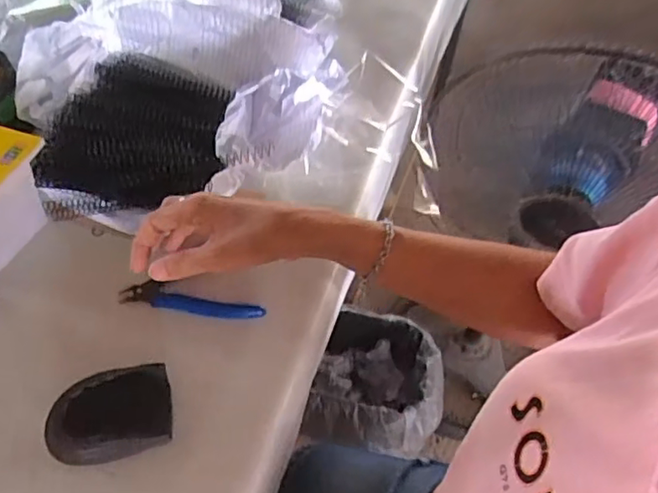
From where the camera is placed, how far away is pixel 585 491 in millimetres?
249

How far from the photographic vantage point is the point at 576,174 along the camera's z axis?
75.3 cm

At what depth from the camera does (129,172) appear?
50.6 centimetres

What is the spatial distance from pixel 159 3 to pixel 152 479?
456 mm

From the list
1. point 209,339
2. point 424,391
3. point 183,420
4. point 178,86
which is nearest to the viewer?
point 183,420

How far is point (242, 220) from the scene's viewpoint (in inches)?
16.38

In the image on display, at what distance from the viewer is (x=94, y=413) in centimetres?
39.4

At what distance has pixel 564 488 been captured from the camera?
264mm

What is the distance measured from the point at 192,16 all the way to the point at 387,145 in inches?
9.43

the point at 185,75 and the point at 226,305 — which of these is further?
the point at 185,75

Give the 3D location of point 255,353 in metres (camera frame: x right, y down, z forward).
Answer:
(-0.059, 0.085, 0.459)

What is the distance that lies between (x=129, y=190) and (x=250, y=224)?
159 millimetres

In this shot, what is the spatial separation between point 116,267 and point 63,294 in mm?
51

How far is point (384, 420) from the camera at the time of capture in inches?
36.17

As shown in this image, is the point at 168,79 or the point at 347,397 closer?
the point at 168,79

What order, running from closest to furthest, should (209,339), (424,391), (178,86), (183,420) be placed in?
(183,420)
(209,339)
(178,86)
(424,391)

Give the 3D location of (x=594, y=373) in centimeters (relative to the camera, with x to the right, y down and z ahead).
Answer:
(12.0, 5.9, 28.5)

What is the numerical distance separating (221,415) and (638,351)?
0.907 ft

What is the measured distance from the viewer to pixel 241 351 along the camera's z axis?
1.511ft

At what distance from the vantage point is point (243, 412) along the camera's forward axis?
43.0cm

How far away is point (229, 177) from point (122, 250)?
0.387 ft

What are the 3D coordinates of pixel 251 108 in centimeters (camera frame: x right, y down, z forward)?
(-7.6, -13.2, 56.7)

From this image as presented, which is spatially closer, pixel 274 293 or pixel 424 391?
pixel 274 293
